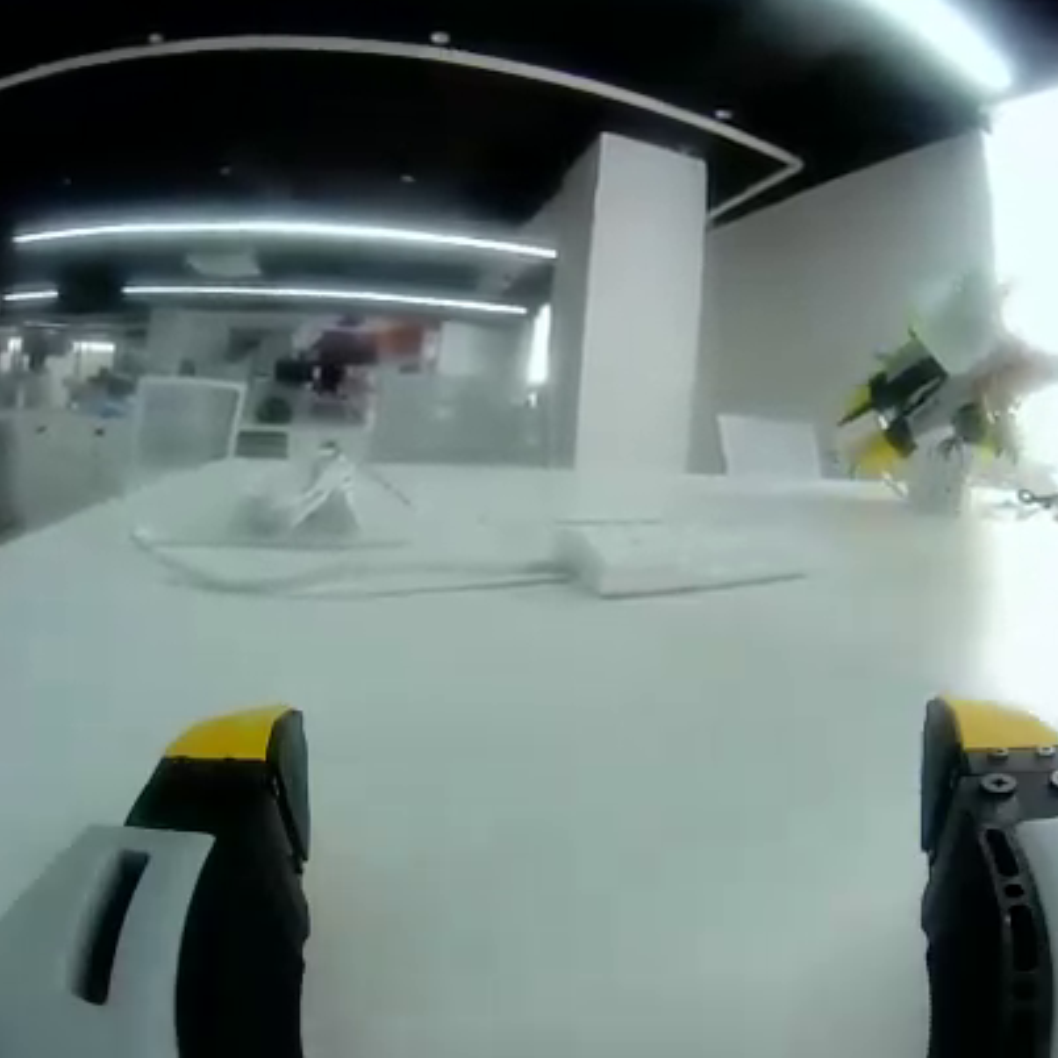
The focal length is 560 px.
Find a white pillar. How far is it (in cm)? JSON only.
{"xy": [625, 214], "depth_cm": 278.9}
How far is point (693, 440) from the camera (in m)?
3.194
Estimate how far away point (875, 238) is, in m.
2.216
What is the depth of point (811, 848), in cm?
12.5
